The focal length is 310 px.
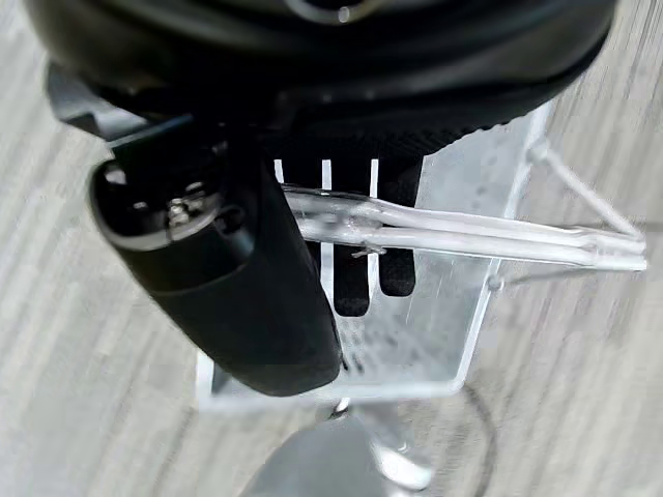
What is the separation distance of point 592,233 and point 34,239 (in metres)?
0.87

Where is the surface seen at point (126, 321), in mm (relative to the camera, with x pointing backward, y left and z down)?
(-631, 410, 127)

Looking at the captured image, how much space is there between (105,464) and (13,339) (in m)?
0.32

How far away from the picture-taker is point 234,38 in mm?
43

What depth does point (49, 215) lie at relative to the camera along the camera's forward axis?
2.076 ft

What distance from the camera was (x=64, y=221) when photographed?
2.075ft

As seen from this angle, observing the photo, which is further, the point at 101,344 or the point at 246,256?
the point at 101,344

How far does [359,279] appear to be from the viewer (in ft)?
0.43

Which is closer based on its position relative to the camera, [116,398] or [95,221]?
[95,221]

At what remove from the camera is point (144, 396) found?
0.63 m

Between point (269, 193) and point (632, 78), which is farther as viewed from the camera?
point (632, 78)

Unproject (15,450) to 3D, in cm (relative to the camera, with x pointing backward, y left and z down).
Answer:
(-61.6, 64.1, 39.2)

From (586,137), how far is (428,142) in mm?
901

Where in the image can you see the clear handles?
[465, 233]

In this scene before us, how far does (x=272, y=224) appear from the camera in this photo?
2.31 inches

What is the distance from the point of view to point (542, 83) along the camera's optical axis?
0.06 meters

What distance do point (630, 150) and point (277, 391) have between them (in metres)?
1.00

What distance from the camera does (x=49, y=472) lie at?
617mm
